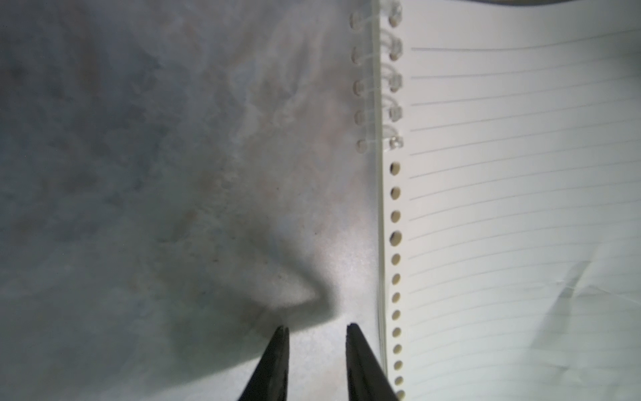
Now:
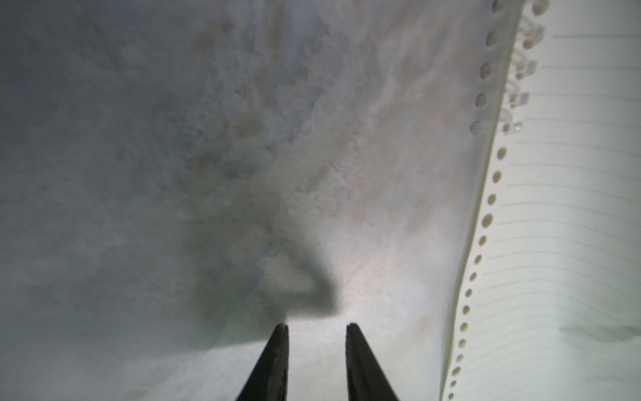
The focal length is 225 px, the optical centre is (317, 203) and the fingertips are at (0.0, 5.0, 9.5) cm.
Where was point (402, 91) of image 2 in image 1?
[268, 117]
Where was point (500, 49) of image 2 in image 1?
[369, 64]
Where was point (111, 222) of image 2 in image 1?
out of view
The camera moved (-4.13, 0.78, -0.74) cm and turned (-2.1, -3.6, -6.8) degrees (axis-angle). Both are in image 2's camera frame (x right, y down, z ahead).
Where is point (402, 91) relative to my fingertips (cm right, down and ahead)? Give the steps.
Match in image 1: (268, 117)
Lens distortion: small
Without the rotation = (268, 117) rotated by (2.1, 3.6, 6.8) degrees = (293, 104)
Disparity in x = 293 - 402 = -109 px
Pixels from centre = 293 - 317 = -24 px
Depth = (focal length * move right - pixels from centre * move ahead) / disparity = (225 * (-4.13) - (-24) * (-0.74)) / (-109) = (-929.25 - 17.76) / (-109) = -947.01 / (-109) = 8.7 cm
Right of the camera ≈ 3.3 cm
Down from the camera ≈ -4.1 cm
From the fingertips = (right, down, depth) - fingertips = (3.3, -4.1, 8.7) - (0.0, 5.0, 9.5) = (3.3, -9.1, -0.8) cm
Between the fingers? no
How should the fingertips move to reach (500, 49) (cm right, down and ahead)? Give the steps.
Match in image 1: (369, 64)
Lens distortion: small
Without the rotation = (369, 64) rotated by (2.1, 3.6, 6.8) degrees = (403, 58)
Disparity in x = 403 - 500 = -97 px
Pixels from centre = 403 - 317 = 86 px
Depth = (focal length * move right - pixels from centre * move ahead) / disparity = (225 * (-4.13) - 86 * (-0.74)) / (-97) = (-929.25 - (-63.64)) / (-97) = -865.61 / (-97) = 8.9 cm
Right of the camera ≈ 7.3 cm
Down from the camera ≈ -5.7 cm
From the fingertips = (right, down, depth) - fingertips = (7.3, -5.7, 8.9) - (0.0, 5.0, 9.5) = (7.3, -10.7, -0.6) cm
Between the fingers? no
